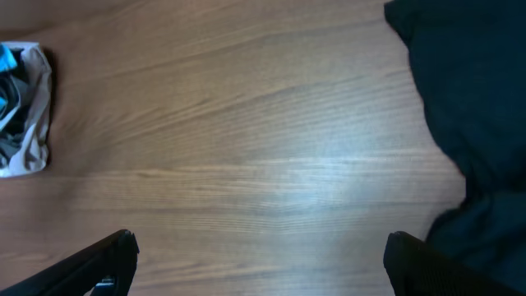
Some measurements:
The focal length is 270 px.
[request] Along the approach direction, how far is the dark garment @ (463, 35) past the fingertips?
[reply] 30.8 cm
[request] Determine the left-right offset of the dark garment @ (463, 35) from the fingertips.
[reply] right: 26.5 cm
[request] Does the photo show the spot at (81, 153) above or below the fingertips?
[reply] above
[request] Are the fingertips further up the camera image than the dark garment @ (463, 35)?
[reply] no
